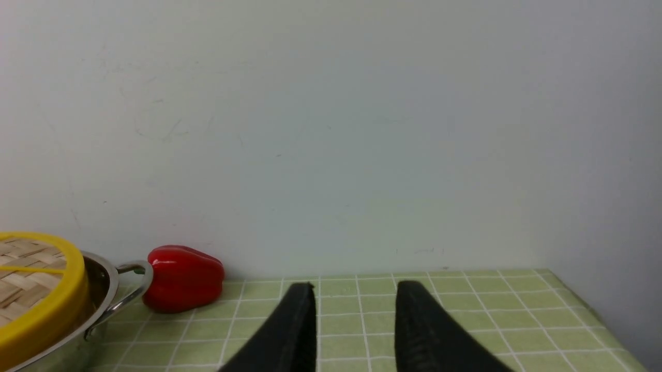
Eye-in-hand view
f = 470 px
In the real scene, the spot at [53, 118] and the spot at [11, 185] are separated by 10.1 centimeters, point to point.
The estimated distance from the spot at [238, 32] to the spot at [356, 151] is 19.0 centimeters.
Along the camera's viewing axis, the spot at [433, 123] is 56.4 centimeters out.
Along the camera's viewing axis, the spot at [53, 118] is 53.9 centimeters out.
